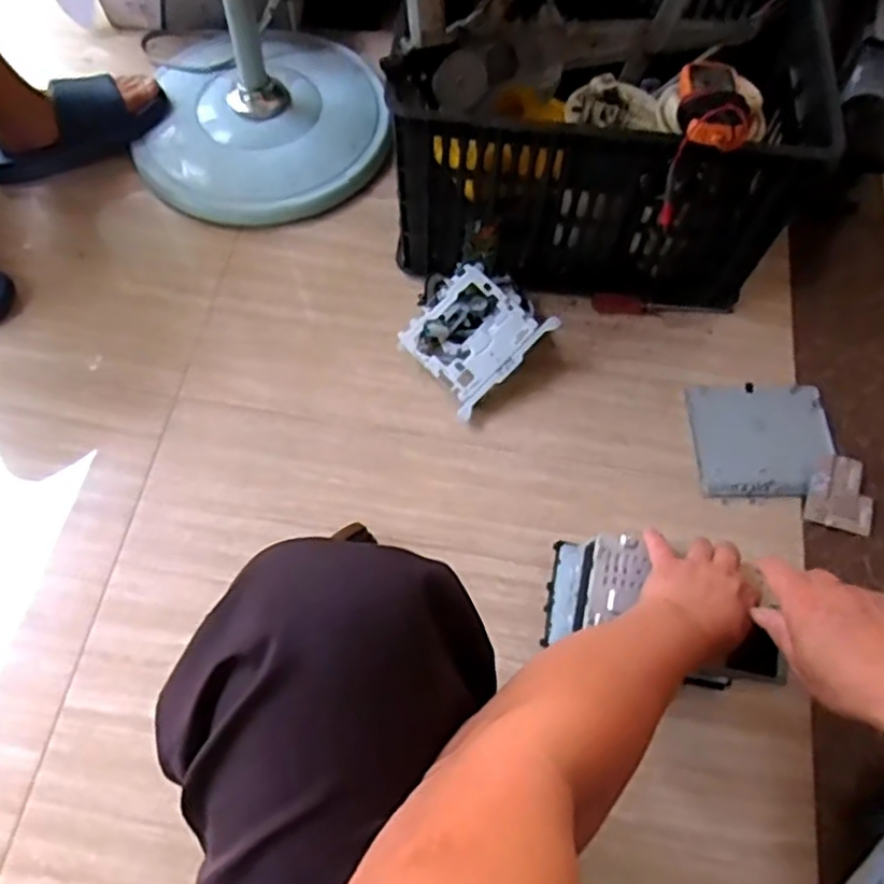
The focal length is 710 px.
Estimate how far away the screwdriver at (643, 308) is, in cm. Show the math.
Opposite edges: (590, 303), (732, 308)
Real span across the view ≈ 19.4 cm
Apparent span = √((732 - 590)² + (308 - 303)²) = 142 px
Distance = focal length × real span / apparent span = 710 × 19.4 / 142 = 97.0 cm
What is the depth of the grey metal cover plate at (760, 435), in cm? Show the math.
Opposite edges: (692, 441), (833, 441)
Real span across the view ≈ 17.9 cm
Apparent span = 833 - 692 = 141 px
Distance = focal length × real span / apparent span = 710 × 17.9 / 141 = 90.1 cm
